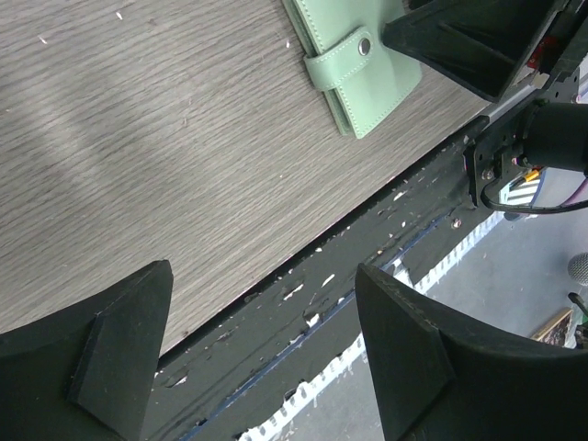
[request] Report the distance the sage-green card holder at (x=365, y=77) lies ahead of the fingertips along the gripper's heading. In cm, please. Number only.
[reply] 14.6
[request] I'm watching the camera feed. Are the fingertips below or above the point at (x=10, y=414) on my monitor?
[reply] above
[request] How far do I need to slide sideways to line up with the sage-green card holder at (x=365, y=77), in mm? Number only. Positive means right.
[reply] 64
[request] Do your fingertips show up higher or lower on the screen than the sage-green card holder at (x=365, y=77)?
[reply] lower
